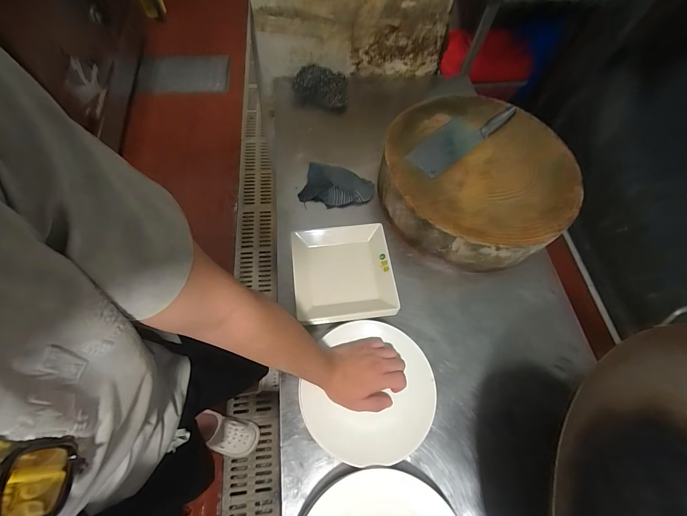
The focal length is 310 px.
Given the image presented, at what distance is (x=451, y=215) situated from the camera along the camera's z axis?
602 millimetres

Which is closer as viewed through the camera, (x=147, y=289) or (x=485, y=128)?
(x=147, y=289)

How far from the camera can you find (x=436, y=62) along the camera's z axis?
3.219 feet

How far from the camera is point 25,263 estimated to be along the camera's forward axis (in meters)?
0.16

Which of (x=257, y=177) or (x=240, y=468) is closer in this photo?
(x=240, y=468)

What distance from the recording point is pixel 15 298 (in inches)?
6.20

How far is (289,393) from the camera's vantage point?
0.55 metres

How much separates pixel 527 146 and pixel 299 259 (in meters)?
0.56

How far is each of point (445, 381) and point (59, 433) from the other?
0.53 metres

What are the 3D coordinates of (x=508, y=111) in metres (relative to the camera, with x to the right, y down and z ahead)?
(0.388, -0.345, 0.738)

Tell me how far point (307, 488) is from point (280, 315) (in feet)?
1.01

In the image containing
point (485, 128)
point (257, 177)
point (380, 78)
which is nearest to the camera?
point (485, 128)

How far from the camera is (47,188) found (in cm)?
16.5

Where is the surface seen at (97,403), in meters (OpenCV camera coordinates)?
(-0.193, 0.114, 0.247)

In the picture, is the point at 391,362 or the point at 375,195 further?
the point at 375,195

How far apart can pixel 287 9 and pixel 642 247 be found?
169.7 centimetres

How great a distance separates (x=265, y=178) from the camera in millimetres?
1907

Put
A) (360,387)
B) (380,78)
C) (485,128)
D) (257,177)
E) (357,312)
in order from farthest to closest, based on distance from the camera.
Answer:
(257,177)
(380,78)
(485,128)
(357,312)
(360,387)

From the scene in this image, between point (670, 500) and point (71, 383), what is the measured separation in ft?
2.69

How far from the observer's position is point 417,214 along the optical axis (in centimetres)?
60.2

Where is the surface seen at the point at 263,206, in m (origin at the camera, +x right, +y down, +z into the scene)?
(-0.445, -0.289, 1.747)

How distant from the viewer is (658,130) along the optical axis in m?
1.39

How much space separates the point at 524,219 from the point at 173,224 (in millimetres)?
606
